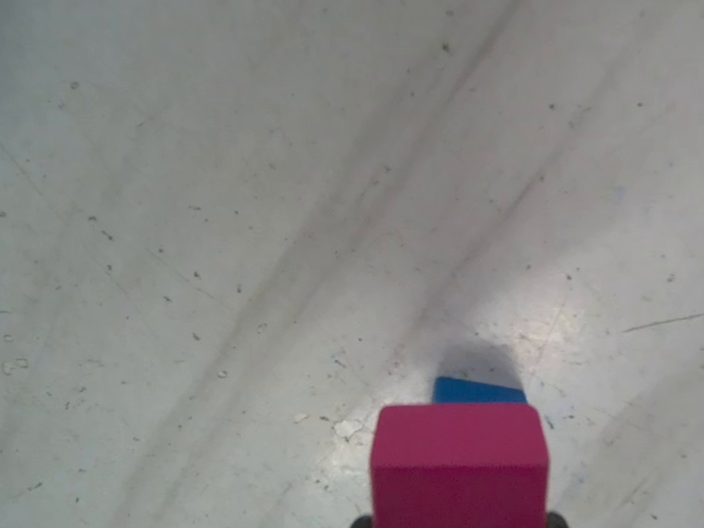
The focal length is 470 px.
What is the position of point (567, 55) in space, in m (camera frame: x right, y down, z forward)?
(0.058, -0.053, 0.118)

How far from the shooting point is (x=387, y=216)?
0.139 m

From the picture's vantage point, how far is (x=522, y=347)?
14.0 cm

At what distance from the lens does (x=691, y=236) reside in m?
0.121

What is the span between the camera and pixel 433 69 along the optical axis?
0.126 m

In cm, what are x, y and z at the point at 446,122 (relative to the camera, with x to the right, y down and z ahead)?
(2.7, -3.7, 12.9)

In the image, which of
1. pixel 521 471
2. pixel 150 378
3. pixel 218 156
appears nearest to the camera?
pixel 521 471

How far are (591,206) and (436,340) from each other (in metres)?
0.061

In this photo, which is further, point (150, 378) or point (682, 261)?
point (150, 378)

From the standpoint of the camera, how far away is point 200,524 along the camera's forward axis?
179mm

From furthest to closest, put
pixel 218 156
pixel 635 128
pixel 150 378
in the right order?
pixel 150 378 → pixel 218 156 → pixel 635 128

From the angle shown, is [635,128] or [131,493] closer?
[635,128]

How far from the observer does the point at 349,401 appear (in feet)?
0.512

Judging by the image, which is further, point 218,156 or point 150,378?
point 150,378

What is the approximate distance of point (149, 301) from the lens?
0.160 meters

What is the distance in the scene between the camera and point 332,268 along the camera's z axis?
0.146m

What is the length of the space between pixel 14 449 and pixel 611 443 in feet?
0.649

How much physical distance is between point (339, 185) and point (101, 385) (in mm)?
98

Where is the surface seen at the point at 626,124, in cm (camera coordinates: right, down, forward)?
(7.7, -3.7, 11.8)

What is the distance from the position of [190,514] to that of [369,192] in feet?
0.404

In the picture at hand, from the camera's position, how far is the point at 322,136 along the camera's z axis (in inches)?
5.38

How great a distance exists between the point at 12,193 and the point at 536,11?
15.3 centimetres
